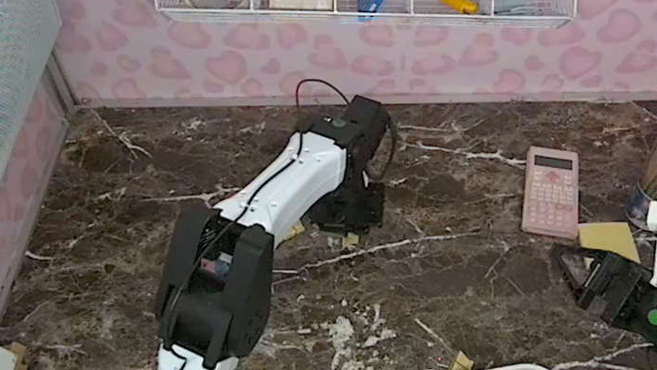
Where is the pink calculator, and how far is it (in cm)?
(549, 173), 111.2 cm
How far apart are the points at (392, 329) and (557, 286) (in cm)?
24.4
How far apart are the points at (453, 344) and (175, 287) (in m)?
0.436
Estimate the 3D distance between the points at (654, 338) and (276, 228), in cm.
39.0
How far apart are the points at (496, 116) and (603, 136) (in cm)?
18.1
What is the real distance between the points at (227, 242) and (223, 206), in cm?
3.5
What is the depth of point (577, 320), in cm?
96.6
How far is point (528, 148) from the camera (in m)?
1.149
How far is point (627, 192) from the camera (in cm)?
110.3
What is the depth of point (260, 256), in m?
0.619
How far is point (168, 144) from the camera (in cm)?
118.2
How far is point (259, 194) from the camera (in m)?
0.686
